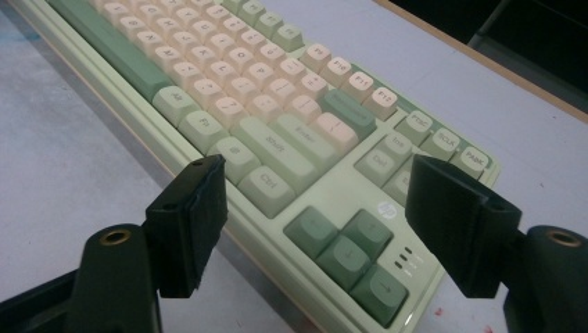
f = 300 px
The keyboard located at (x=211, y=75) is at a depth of 0.182 m.
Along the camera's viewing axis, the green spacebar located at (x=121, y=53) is 0.173 m out.
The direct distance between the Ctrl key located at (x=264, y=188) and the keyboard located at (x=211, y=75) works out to 0.086 m.
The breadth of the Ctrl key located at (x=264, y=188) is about 0.023 m.
